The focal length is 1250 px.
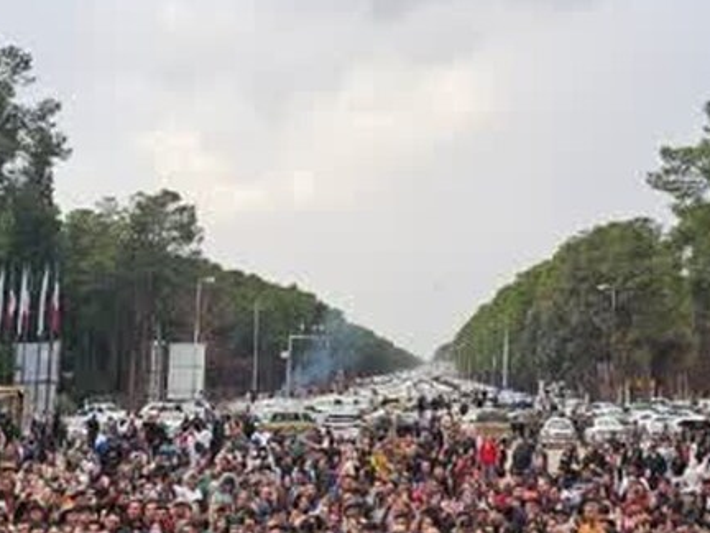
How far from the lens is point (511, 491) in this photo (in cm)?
2405

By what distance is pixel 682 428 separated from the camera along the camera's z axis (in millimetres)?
43477

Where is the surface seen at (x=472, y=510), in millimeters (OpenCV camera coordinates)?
(2072, 4196, 21951)

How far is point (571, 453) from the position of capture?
3239cm

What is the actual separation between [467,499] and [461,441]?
13460 mm

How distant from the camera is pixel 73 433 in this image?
148 feet

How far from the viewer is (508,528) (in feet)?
62.1

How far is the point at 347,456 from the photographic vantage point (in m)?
34.0

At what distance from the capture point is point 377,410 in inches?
2409

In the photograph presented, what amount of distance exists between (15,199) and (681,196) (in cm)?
3195

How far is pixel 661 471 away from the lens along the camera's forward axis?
2992 centimetres

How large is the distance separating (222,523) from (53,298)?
102 ft

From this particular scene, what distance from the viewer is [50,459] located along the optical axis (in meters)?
34.2

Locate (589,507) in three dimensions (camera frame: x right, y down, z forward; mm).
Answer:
(4088, 4179, 21784)

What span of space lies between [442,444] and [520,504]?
15294 mm

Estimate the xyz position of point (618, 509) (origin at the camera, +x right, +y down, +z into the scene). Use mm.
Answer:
(4550, 4168, 21491)
